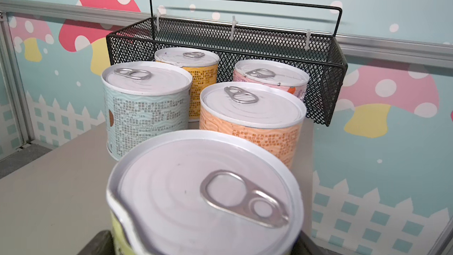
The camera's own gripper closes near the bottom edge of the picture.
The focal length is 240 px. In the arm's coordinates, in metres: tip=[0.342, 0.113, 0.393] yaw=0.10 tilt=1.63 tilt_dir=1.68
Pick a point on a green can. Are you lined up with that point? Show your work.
Green can: at (197, 194)
Where the gripper would land, going straight down: (198, 247)
Error right in the picture: about -0.002 m
Error up in the picture: about 0.003 m
Picture right, in the arm's axes = (cos(yaw), sin(yaw)) = (cos(0.10), sin(0.10)) = (0.995, 0.100)
Picture up, in the arm's axes = (-sin(yaw), cos(yaw)) = (-0.100, 0.995)
Move = error right * picture right + error up * picture up = -0.002 * (0.995, 0.100) + 0.003 * (-0.100, 0.995) = (-0.002, 0.003) m
Target = tip + move = (0.342, 0.113) + (-0.002, 0.003) = (0.340, 0.116) m
Length of the move = sqrt((-0.002)^2 + 0.003^2) = 0.004 m
Lined up (within 0.02 m)? 0.004 < 0.02, so yes
